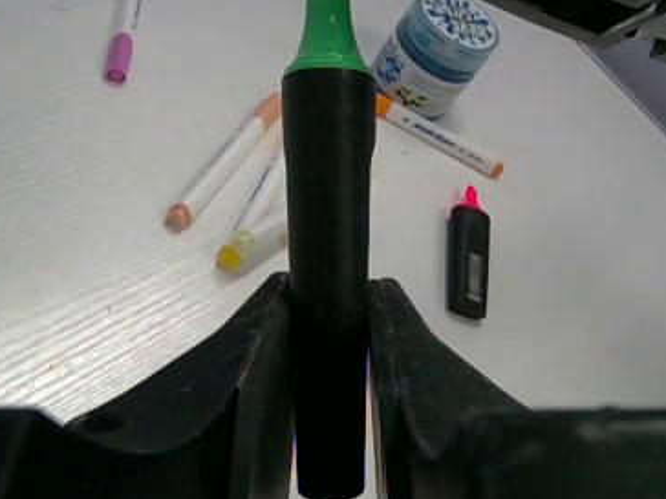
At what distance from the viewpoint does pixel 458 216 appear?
44.3 cm

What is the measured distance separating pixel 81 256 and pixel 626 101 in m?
0.521

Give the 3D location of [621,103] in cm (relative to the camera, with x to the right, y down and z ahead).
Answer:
(26.7, -13.5, 64.4)

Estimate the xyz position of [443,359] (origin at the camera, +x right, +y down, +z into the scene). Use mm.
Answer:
(15, 15, 97)

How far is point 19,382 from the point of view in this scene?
0.297 metres

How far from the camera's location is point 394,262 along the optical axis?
16.53 inches

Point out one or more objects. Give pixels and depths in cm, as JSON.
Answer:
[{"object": "black marker", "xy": [328, 218], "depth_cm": 12.0}]

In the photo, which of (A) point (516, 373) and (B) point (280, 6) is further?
(B) point (280, 6)

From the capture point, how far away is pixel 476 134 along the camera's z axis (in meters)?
0.521

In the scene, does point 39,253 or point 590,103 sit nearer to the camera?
point 39,253

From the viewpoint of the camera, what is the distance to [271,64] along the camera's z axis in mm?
468

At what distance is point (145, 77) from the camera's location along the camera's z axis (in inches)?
16.35

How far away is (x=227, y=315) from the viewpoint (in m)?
0.355

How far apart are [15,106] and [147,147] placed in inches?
2.67

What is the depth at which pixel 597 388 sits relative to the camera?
1.421ft

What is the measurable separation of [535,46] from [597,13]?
527 mm

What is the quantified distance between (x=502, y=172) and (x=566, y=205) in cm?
5.7
